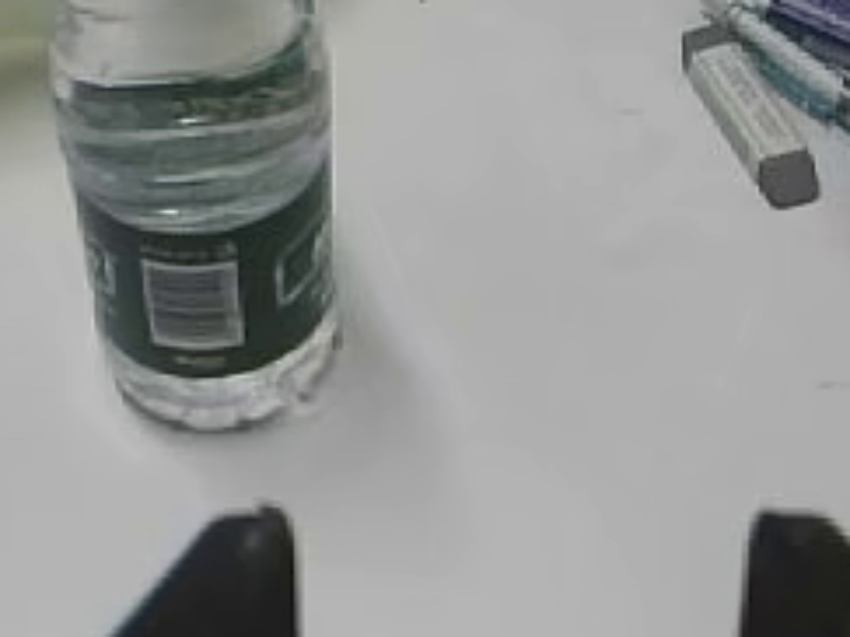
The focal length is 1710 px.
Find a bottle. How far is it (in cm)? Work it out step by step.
Position in the image: (183, 61)
Edge pixels: (53, 89), (326, 78)
Size in pixels = √((326 - 53)² + (89 - 78)²) = 273 px
Actual size ≈ 5.5 cm
Depth = focal length × actual size / size in pixels = 1710 × 5.5 / 273 = 34.5 cm
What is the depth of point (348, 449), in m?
0.417
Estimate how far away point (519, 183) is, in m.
0.479
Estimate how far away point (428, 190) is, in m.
0.476
